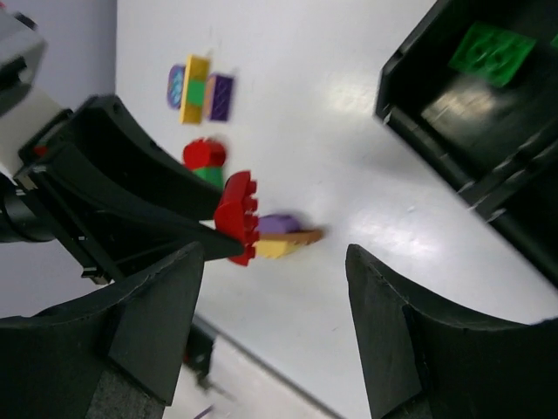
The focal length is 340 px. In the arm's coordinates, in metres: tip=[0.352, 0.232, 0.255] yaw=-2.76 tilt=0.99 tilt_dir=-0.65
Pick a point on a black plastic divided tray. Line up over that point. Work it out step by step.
Black plastic divided tray: at (485, 131)
Where the gripper would land: (429, 212)
Error right in the picture ≈ 0.046 m
Error up in the picture ≈ 0.073 m
Picture right, in the arm's axes = (cos(yaw), sin(yaw)) = (cos(-2.76), sin(-2.76)) = (-0.928, -0.372)
Picture up, in the arm's axes = (-sin(yaw), cos(yaw)) = (0.372, -0.928)
Move = error right × picture right + error up × picture up = 0.046 × (-0.928, -0.372) + 0.073 × (0.372, -0.928) = (-0.016, -0.085) m
Target = tip + move = (0.352, 0.232) + (-0.016, -0.085) = (0.336, 0.147) m
Distance to move = √((-0.016)² + (-0.085)²) = 0.086 m
Lined up already (within 0.02 m)? 0.086 ≥ 0.02, so no
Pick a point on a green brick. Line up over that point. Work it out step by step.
Green brick: at (196, 87)
Where the gripper would land: (429, 212)
Error right in the picture ≈ -0.304 m
Error up in the picture ≈ 0.159 m
Picture right, in the arm's axes = (cos(yaw), sin(yaw)) = (cos(-2.76), sin(-2.76)) = (-0.928, -0.372)
Picture up, in the arm's axes = (-sin(yaw), cos(yaw)) = (0.372, -0.928)
Move = error right × picture right + error up × picture up = -0.304 × (-0.928, -0.372) + 0.159 × (0.372, -0.928) = (0.341, -0.034) m
Target = tip + move = (0.352, 0.232) + (0.341, -0.034) = (0.693, 0.198) m
Distance to move = √(0.341² + (-0.034)²) = 0.343 m
Lined up already (within 0.02 m)? 0.343 ≥ 0.02, so no
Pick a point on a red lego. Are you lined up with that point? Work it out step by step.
Red lego: at (235, 218)
Where the gripper would land: (429, 212)
Error right in the picture ≈ -0.063 m
Error up in the picture ≈ 0.007 m
Picture right, in the arm's axes = (cos(yaw), sin(yaw)) = (cos(-2.76), sin(-2.76)) = (-0.928, -0.372)
Picture up, in the arm's axes = (-sin(yaw), cos(yaw)) = (0.372, -0.928)
Move = error right × picture right + error up × picture up = -0.063 × (-0.928, -0.372) + 0.007 × (0.372, -0.928) = (0.061, 0.017) m
Target = tip + move = (0.352, 0.232) + (0.061, 0.017) = (0.413, 0.249) m
Distance to move = √(0.061² + 0.017²) = 0.063 m
Lined up (within 0.02 m)? 0.063 ≥ 0.02, so no
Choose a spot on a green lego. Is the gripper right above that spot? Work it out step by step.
Green lego: at (491, 52)
Where the gripper would land: (429, 212)
Error right in the picture ≈ 0.052 m
Error up in the picture ≈ 0.131 m
Picture right, in the arm's axes = (cos(yaw), sin(yaw)) = (cos(-2.76), sin(-2.76)) = (-0.928, -0.372)
Picture up, in the arm's axes = (-sin(yaw), cos(yaw)) = (0.372, -0.928)
Move = error right × picture right + error up × picture up = 0.052 × (-0.928, -0.372) + 0.131 × (0.372, -0.928) = (0.000, -0.141) m
Target = tip + move = (0.352, 0.232) + (0.000, -0.141) = (0.352, 0.091) m
Distance to move = √(0.000² + (-0.141)²) = 0.141 m
Lined up (within 0.02 m)? 0.141 ≥ 0.02, so no
